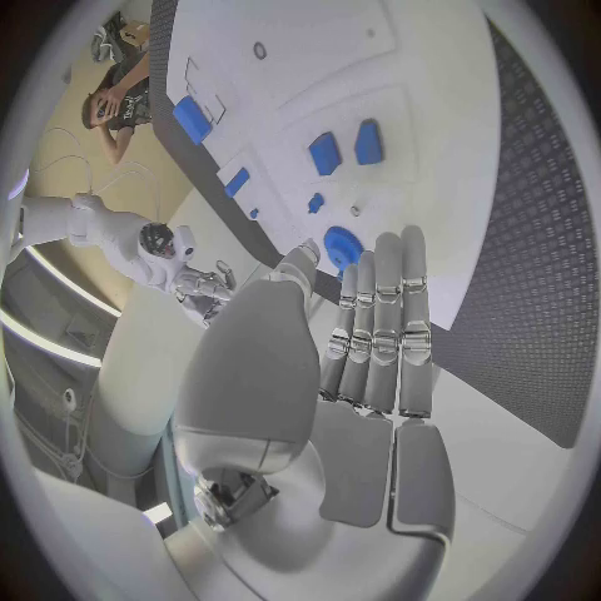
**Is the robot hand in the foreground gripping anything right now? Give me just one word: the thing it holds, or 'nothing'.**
Nothing

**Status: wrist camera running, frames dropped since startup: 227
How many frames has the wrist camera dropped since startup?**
The wrist camera has dropped 227 frames since startup.

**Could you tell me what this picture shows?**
A wide-angle view shows a grey robotic hand reaching towards a white table with several blue parts on it, with another robotic arm and hand at the left and a person in the background.

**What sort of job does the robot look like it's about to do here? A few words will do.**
Handling or sorting small parts

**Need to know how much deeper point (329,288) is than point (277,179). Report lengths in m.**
Roughly 0.173 meters.

